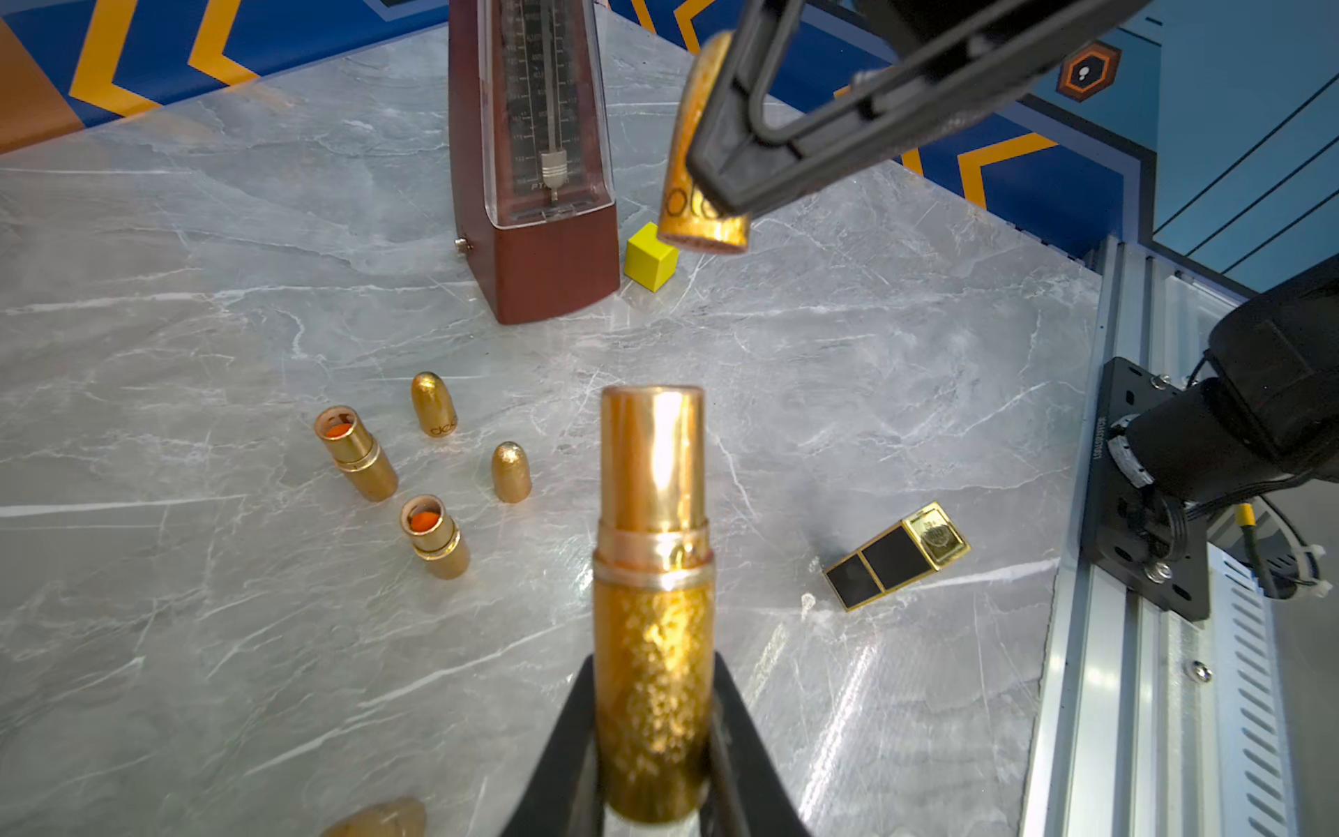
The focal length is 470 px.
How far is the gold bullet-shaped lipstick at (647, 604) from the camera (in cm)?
7.0
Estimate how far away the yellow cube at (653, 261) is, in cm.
31.6
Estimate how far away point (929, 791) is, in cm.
21.8
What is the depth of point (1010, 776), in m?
0.227
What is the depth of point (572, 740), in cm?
6.8
